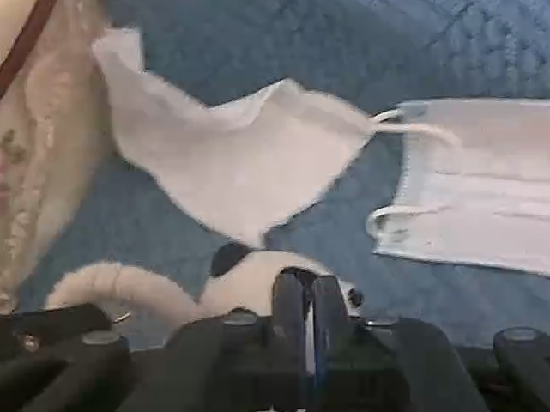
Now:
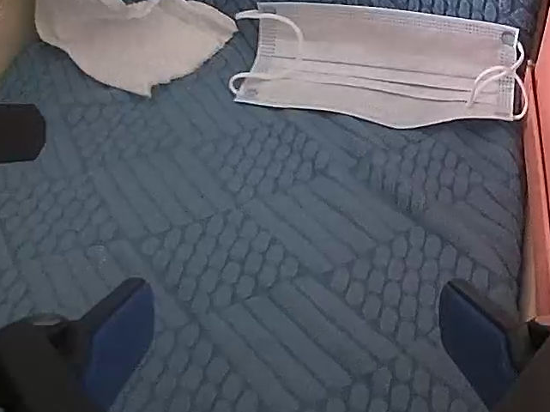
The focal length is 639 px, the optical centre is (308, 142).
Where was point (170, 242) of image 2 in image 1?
out of view
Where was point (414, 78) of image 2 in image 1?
out of view
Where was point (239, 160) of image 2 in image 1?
hidden
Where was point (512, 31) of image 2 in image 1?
out of view
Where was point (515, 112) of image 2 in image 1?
out of view
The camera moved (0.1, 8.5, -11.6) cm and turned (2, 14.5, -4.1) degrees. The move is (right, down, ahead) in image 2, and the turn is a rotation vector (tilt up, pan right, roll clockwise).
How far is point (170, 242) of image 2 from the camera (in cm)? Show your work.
Match in image 1: out of view, so can't triangulate
Depth ≈ 31.1 cm
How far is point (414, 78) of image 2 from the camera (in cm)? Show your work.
Match in image 1: out of view, so can't triangulate
Depth ≈ 39.5 cm
